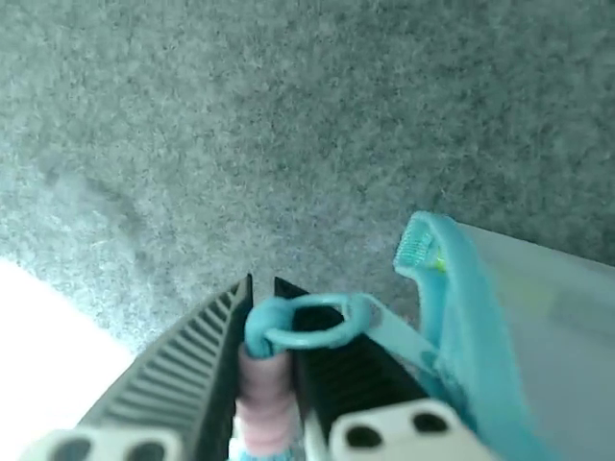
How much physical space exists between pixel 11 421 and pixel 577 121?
0.277 metres

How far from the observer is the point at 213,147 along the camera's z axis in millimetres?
169

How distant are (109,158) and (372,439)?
150 millimetres

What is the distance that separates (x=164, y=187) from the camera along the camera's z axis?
0.574ft

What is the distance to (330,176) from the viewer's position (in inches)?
6.56

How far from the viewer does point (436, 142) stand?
0.524 feet

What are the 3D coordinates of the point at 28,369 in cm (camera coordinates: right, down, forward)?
(-12.9, 6.3, 20.1)

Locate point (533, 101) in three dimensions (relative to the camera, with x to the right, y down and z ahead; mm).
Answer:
(79, -47, 153)

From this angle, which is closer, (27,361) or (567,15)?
(567,15)

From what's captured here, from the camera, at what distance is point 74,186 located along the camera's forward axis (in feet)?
0.587

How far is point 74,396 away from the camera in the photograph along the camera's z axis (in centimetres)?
20.1

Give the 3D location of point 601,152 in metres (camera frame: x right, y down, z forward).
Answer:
(0.104, -0.029, 0.154)

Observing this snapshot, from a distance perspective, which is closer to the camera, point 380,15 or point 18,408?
point 380,15

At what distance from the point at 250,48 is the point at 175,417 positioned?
129 millimetres

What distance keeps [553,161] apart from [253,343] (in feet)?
0.411

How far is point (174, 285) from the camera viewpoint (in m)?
0.184

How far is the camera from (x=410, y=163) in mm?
162

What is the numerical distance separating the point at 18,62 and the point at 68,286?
9.3cm

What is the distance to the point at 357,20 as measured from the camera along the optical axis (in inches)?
6.05

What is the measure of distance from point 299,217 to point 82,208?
0.298 feet

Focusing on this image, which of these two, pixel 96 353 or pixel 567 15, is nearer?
pixel 567 15
